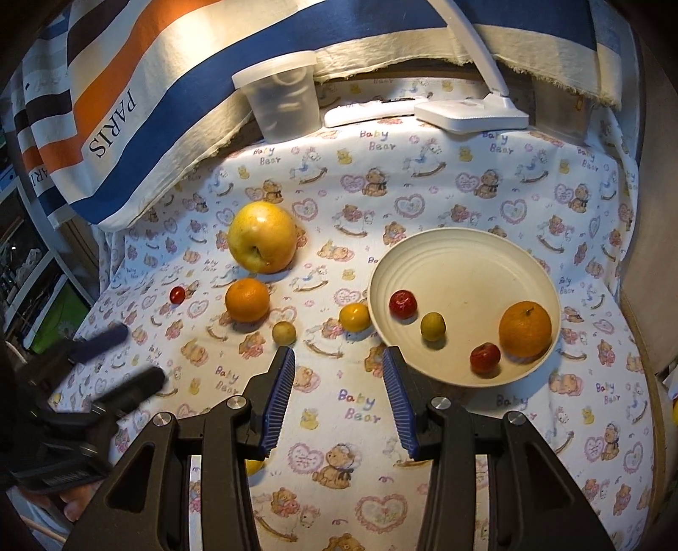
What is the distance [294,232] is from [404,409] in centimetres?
26.1

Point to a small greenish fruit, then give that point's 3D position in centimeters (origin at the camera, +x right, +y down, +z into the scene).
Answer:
[283, 332], at (-5.2, 4.4, 23.7)

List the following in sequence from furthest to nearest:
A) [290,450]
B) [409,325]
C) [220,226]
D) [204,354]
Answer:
[220,226]
[204,354]
[409,325]
[290,450]

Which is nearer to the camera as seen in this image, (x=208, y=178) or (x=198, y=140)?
(x=198, y=140)

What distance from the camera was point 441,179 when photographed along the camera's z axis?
255 millimetres

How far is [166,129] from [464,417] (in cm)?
38.3

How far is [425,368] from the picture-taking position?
0.637 feet

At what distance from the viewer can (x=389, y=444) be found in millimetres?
166

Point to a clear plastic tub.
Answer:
(281,102)

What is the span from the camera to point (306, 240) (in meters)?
0.350

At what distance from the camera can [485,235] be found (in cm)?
26.8

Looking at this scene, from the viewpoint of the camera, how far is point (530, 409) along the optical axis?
0.497 ft

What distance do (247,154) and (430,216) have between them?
9.41 inches

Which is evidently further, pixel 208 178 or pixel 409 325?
pixel 208 178

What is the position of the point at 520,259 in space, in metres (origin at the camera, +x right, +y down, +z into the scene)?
(0.203, -0.030, 0.240)

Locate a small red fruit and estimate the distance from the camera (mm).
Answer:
[177, 294], 320 mm

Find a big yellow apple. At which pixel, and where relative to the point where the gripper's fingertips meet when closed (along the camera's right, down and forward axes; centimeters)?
(262, 236), offset (-8.8, -9.2, 15.0)

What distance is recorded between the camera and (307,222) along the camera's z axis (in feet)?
1.109

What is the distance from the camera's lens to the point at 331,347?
238 mm

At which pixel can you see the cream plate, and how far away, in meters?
(465,263), 0.268 meters

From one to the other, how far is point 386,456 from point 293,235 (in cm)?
25.0

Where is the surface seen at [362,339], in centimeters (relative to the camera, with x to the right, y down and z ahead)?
(2.2, 5.0, 23.9)

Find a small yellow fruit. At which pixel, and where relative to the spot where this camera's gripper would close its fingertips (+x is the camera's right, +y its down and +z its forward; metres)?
[354,317], offset (0.013, -0.008, 0.102)
